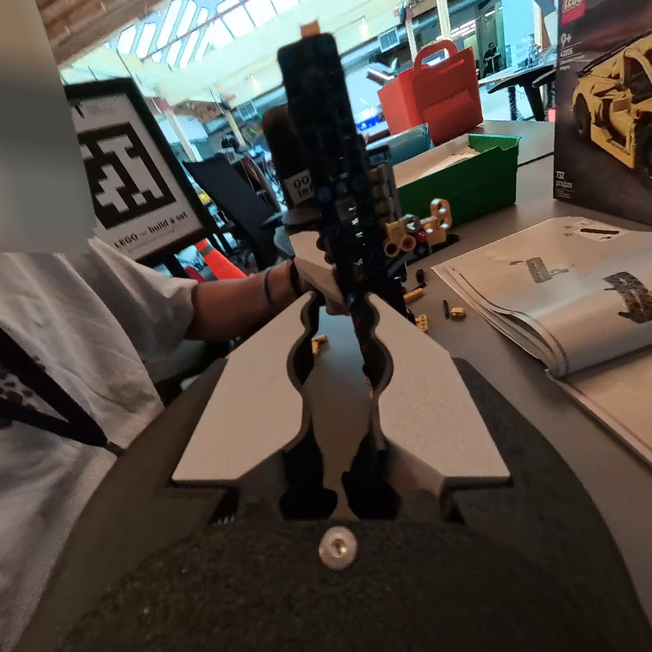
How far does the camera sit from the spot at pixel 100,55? around 498.7 centimeters
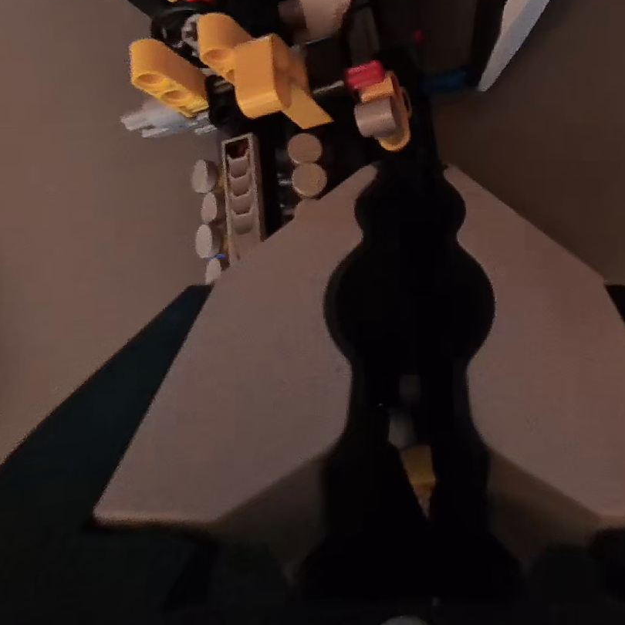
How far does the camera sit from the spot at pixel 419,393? around 13.3 centimeters
